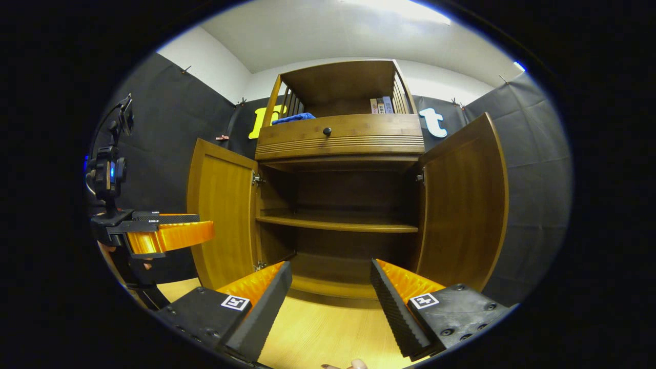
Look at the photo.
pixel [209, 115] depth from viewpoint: 34.0 in.
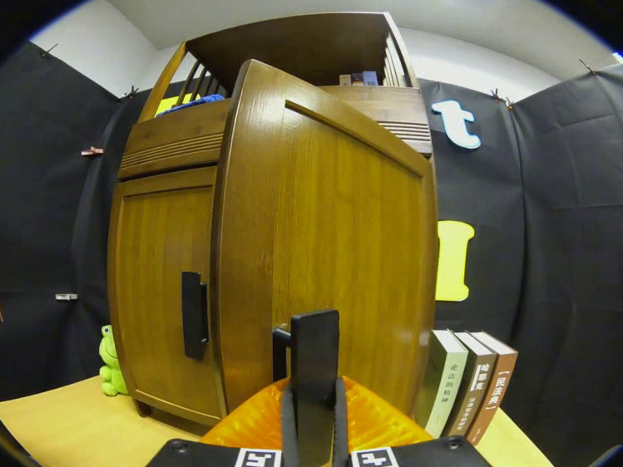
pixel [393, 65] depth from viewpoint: 20.6 in.
